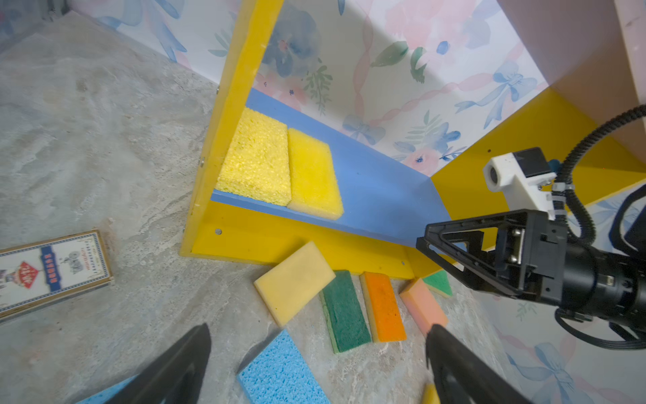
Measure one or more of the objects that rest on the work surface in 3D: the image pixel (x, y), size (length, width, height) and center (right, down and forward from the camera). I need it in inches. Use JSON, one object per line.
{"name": "yellow object", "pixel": [285, 289], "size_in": [4.2, 2.7, 1.5], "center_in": [-1.8, 4.6, 13.8]}

